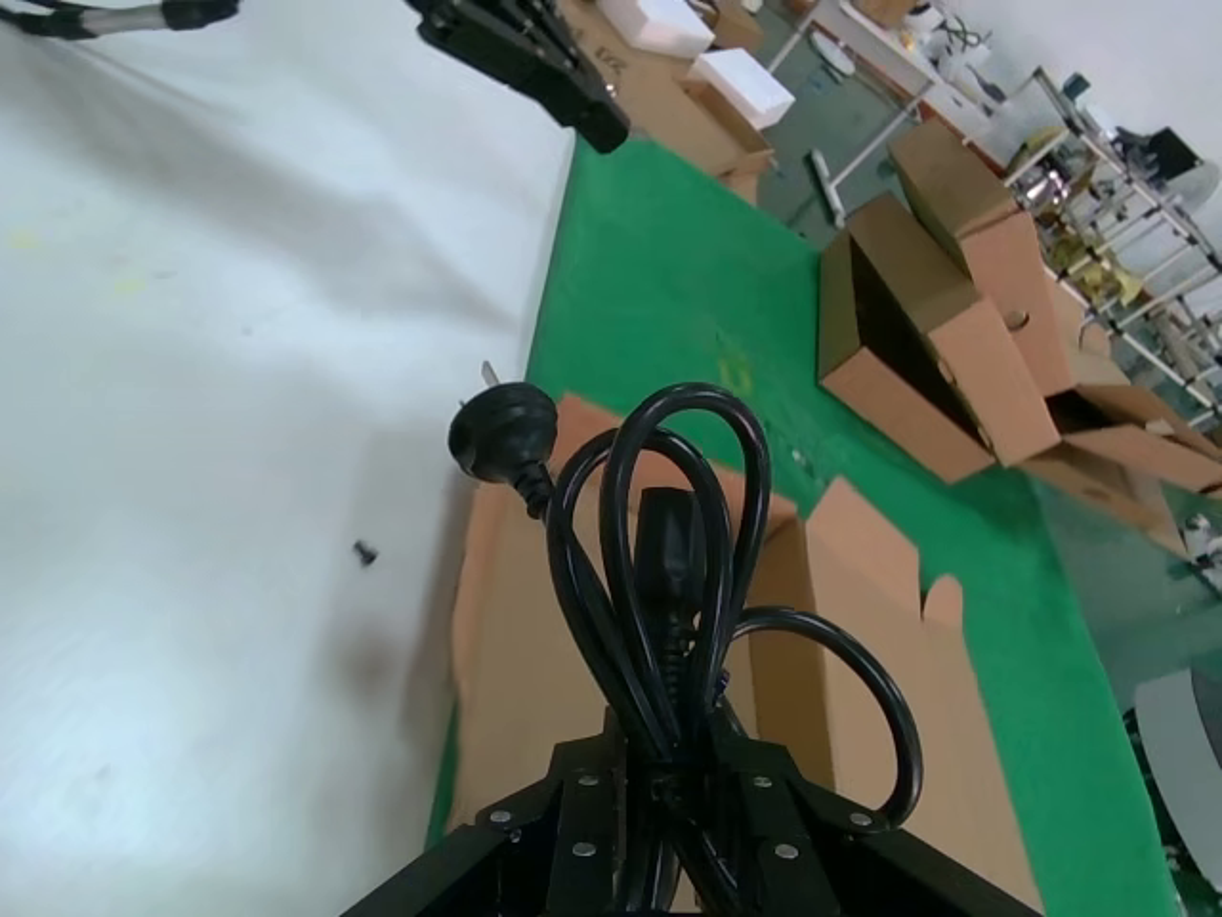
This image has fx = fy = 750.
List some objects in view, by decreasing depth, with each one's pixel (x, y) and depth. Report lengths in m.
1. white box: [755, 92], 1.905 m
2. cardboard box: [703, 130], 1.703 m
3. cardboard box: [905, 341], 0.721 m
4. cardboard box: [1129, 426], 0.629 m
5. cardboard box: [972, 214], 0.564 m
6. cardboard box: [524, 686], 0.359 m

